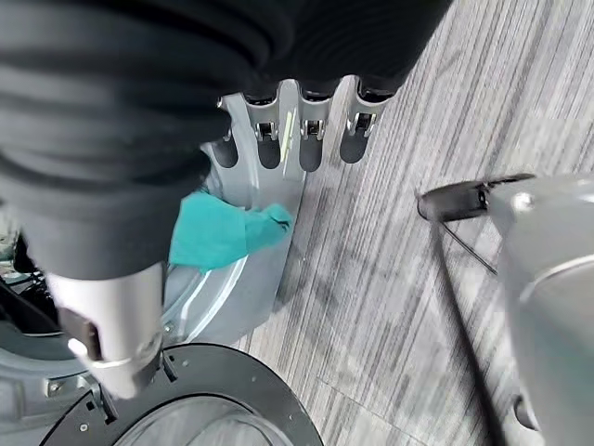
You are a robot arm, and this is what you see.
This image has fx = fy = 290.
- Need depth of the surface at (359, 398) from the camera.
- It's 669 mm away.
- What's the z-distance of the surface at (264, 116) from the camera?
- Roughly 143 mm.
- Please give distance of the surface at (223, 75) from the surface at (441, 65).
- Estimated: 588 mm.
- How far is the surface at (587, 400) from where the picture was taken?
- 138 mm from the camera.
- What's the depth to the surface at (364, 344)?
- I'd say 646 mm.
